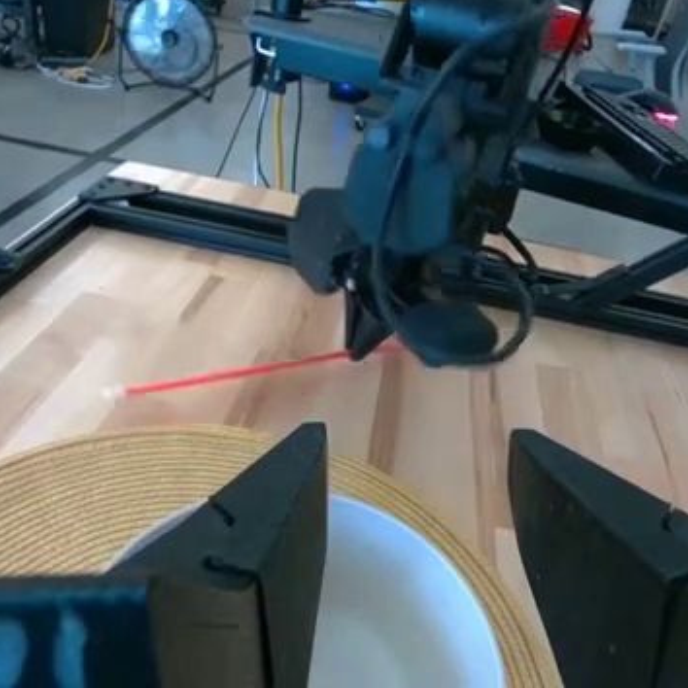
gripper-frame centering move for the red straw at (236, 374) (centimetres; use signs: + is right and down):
-11, 13
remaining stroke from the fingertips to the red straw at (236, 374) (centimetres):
34
